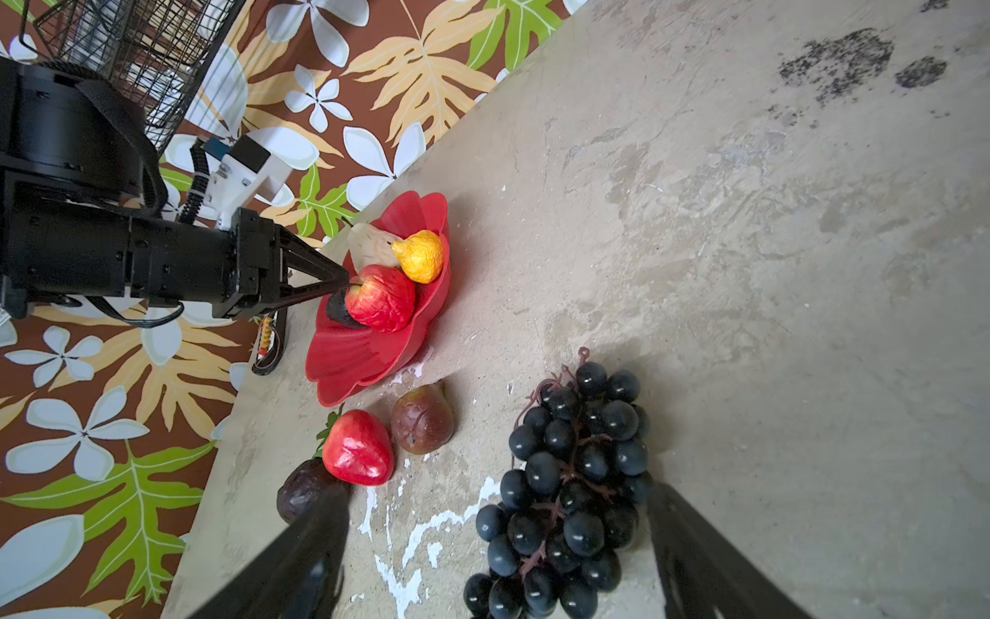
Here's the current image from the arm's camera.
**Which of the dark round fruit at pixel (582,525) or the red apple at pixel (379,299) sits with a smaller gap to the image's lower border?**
the dark round fruit

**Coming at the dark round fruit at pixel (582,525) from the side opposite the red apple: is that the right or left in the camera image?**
right

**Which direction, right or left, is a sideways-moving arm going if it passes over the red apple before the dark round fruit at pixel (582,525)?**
right

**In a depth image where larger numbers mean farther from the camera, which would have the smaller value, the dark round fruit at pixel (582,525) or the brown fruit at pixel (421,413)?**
the dark round fruit

